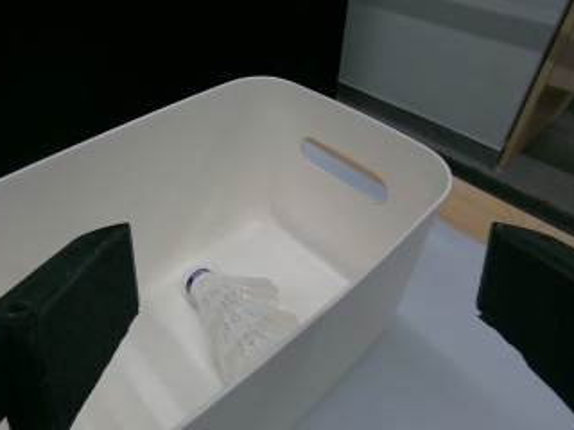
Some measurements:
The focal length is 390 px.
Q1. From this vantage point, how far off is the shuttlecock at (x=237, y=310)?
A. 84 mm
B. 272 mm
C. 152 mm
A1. B

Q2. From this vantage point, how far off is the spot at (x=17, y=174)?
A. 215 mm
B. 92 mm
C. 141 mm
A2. A

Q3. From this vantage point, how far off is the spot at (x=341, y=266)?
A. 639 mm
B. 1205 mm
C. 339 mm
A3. C

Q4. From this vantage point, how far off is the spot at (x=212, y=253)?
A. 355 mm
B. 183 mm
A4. A

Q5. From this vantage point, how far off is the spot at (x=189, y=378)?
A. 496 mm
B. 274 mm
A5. B

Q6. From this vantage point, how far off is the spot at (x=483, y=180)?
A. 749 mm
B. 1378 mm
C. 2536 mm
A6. B

